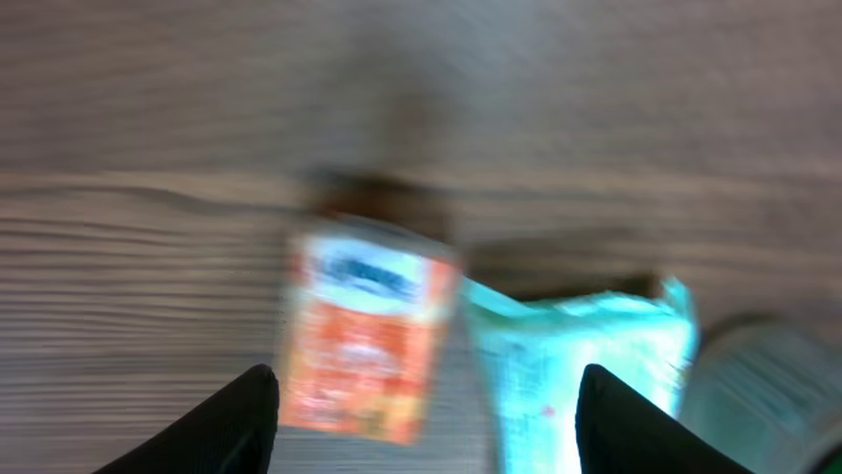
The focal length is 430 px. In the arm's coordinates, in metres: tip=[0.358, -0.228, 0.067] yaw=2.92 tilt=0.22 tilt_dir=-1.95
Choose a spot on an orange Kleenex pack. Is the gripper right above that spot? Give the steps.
Orange Kleenex pack: at (378, 275)
Spot straight below the gripper: (414, 308)
Gap right in the image ≈ -0.012 m
Gap up in the image ≈ 0.012 m
Image right, in the arm's axes = (cos(yaw), sin(yaw)) = (cos(2.92), sin(2.92)) = (-0.976, 0.220)
Image up, in the arm's axes = (-sin(yaw), cos(yaw)) = (-0.220, -0.976)
Move = gap right × image right + gap up × image up = -0.012 × (-0.976, 0.220) + 0.012 × (-0.220, -0.976) = (0.009, -0.014) m
New position = tip + move = (0.358, -0.228) + (0.009, -0.014) = (0.367, -0.242) m
Length of the move = √(0.009² + (-0.014)²) = 0.017 m
Lined up (within 0.02 m)? 0.017 < 0.02, so yes
